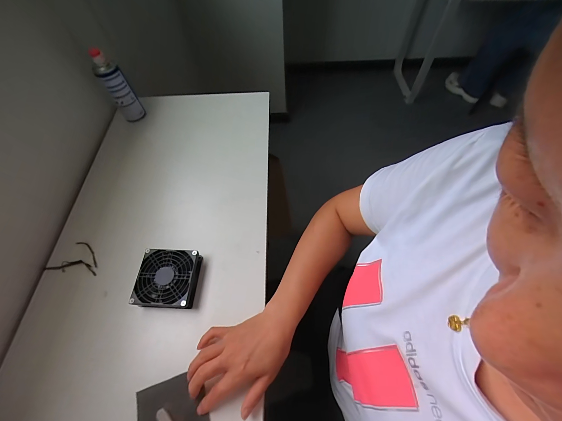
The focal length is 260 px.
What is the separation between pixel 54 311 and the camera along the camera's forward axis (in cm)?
43.7

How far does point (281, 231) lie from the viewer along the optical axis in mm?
772

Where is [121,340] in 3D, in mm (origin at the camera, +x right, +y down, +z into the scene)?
(-253, 207, 406)

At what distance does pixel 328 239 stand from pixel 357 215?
61 millimetres

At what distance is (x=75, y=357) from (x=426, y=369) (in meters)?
0.496

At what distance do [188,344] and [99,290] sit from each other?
191mm

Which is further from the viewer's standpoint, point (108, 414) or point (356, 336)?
point (108, 414)

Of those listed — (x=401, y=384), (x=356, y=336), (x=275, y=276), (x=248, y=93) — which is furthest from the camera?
(x=275, y=276)

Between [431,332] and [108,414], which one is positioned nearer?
[431,332]

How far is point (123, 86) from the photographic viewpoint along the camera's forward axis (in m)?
0.558

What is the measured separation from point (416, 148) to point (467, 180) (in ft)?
7.377

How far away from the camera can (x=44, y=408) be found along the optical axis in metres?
0.371

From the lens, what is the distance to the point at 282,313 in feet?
1.245

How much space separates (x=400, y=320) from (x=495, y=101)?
205.7cm

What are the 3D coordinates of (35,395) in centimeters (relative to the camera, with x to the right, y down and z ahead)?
(-36.6, 27.6, 38.1)

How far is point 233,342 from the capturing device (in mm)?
360

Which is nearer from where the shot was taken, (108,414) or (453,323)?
(453,323)

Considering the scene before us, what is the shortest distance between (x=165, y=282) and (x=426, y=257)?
0.375 metres

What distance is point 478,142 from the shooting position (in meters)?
0.229

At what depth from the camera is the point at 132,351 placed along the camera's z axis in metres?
0.397

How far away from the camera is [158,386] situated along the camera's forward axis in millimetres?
370

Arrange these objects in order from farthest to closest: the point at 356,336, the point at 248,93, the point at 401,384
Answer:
the point at 248,93 > the point at 356,336 > the point at 401,384

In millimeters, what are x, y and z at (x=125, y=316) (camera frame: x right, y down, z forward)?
(-255, 174, 419)
